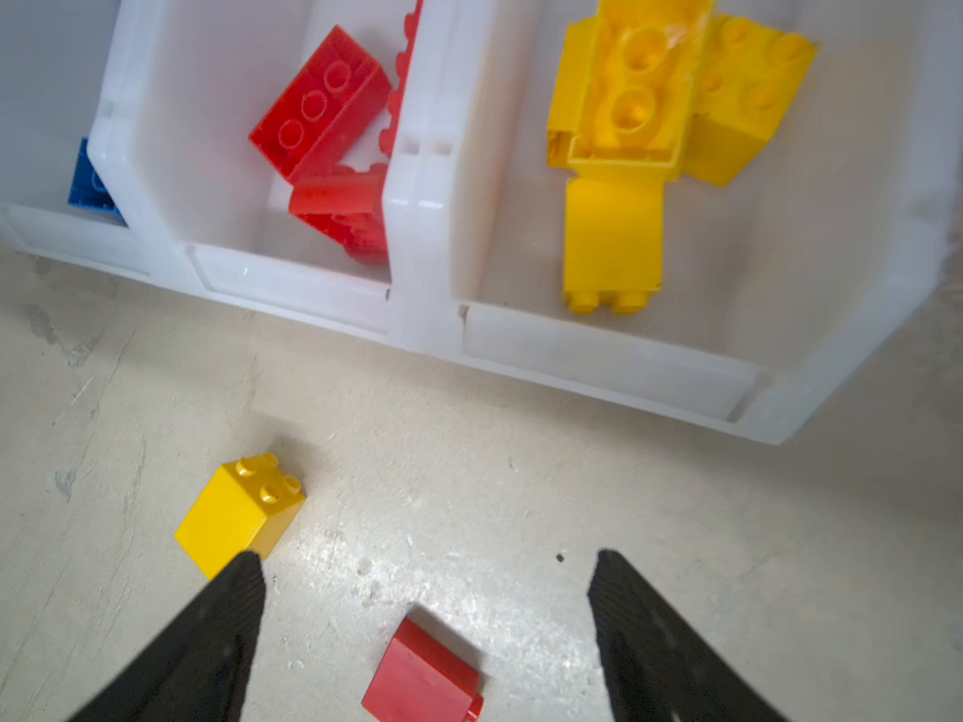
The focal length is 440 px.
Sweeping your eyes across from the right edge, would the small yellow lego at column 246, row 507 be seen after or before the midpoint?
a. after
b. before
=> a
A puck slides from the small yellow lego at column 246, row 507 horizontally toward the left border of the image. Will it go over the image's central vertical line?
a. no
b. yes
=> a
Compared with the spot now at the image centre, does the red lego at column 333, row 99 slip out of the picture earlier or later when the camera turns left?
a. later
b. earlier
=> a
